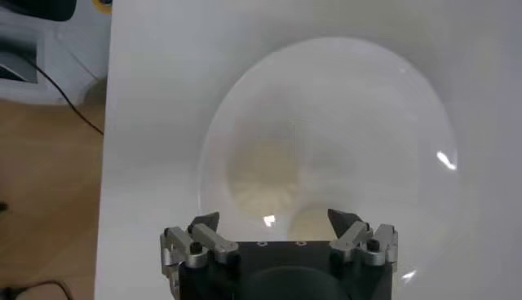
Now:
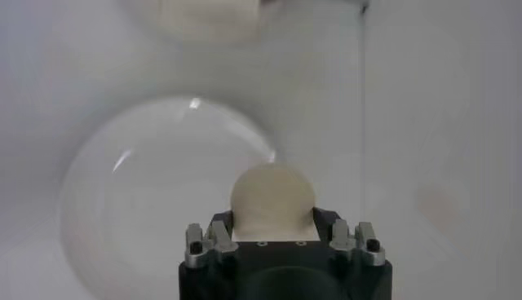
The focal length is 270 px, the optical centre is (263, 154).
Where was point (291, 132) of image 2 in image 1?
[466, 102]
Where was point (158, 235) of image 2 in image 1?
[296, 212]
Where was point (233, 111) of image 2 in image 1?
[408, 64]
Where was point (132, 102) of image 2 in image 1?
[283, 43]
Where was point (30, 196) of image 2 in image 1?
[165, 147]
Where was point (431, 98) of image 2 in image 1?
out of view
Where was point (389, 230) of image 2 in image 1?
out of view
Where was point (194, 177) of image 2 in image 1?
[344, 146]
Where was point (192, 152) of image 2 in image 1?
[347, 115]
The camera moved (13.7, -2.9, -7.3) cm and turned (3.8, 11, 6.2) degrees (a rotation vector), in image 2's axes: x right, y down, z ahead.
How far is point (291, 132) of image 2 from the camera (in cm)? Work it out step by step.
Match in image 1: (466, 102)
Lens distortion: small
With the camera's turn undone = (466, 102) rotated by (-3.8, -11, -6.2) degrees = (388, 109)
Disparity in x = 388 − 291 = 97 px
Pixels from centre = 388 − 263 = 125 px
Depth = (focal length × move right − pixels from centre × move ahead) / disparity = (270 × 13.7 − 125 × (-7.3)) / 97 = (3699 − (-912.5)) / 97 = 4611.5 / 97 = 47.5 cm
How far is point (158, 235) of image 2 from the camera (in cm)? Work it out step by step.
Match in image 1: (296, 212)
Lens distortion: small
With the camera's turn undone = (296, 212) rotated by (-3.8, -11, -6.2) degrees = (251, 229)
Disparity in x = 251 − 158 = 93 px
Pixels from centre = 251 − 263 = -12 px
Depth = (focal length × move right − pixels from centre × move ahead) / disparity = (270 × 13.7 − (-12) × (-7.3)) / 93 = (3699 − 87.6) / 93 = 3611.4 / 93 = 38.8 cm
